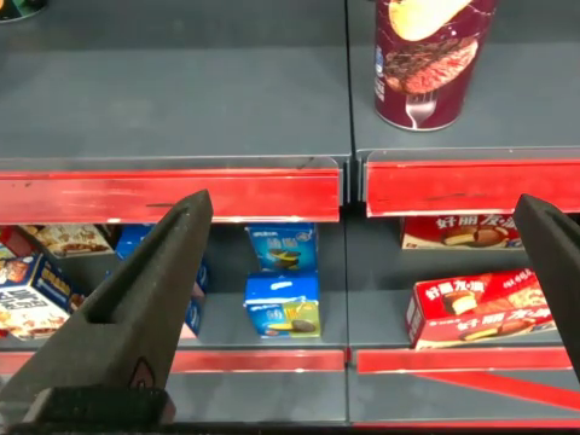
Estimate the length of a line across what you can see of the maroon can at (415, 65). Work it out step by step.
True span ≈ 6.3 cm
Edge pixels: (375, 65), (474, 65)
Span in the image = 474 − 375 = 99 px
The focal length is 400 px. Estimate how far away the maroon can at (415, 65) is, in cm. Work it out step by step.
Depth = focal length × true span ÷ span in the image = 400 × 6.3 ÷ 99 = 25.5 cm
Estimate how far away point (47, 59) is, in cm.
36.5
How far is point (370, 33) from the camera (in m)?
0.367
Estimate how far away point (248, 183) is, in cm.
27.1
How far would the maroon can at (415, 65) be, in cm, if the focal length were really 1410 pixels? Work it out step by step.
Depth = focal length × true span ÷ span in the image = 1410 × 6.3 ÷ 99 = 89.7 cm
